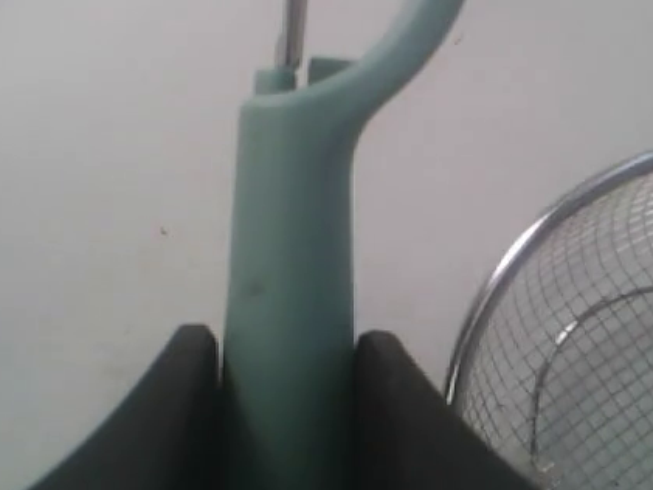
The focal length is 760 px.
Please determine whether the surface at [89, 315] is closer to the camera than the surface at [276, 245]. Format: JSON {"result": false}
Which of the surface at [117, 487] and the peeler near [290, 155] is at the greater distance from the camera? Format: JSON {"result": "peeler near [290, 155]"}
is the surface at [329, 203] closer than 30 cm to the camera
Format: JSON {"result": true}
